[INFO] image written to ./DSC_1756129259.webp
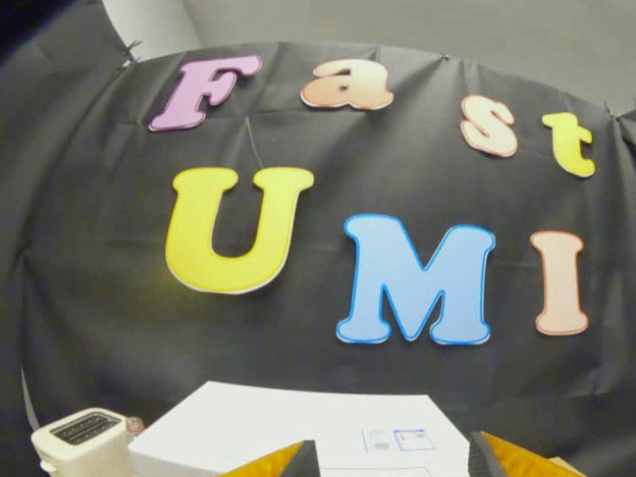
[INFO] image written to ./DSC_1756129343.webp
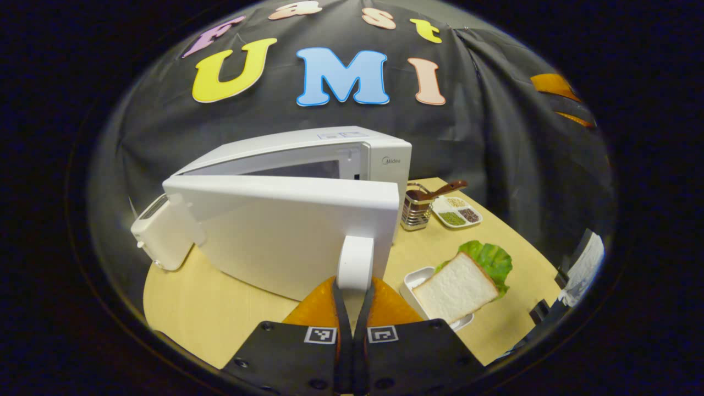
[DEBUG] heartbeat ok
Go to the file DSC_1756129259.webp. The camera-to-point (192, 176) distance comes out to 77.5 centimeters.
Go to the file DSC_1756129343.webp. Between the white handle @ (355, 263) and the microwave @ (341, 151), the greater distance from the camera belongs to the microwave.
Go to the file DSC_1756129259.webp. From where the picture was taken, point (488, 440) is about 10.5 centimeters away.
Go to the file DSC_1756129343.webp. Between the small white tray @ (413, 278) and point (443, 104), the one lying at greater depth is point (443, 104).
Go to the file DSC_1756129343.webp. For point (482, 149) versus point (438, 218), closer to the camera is point (438, 218).
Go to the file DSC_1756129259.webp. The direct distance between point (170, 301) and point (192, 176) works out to 34.2 centimeters.
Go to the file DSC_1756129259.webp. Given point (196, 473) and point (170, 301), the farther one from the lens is point (170, 301).
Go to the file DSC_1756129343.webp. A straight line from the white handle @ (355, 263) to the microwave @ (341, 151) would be 20.7 centimeters long.
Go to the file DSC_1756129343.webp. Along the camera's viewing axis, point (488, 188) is 77.0 centimeters out.
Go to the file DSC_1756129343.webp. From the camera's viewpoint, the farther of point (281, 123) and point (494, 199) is point (494, 199).
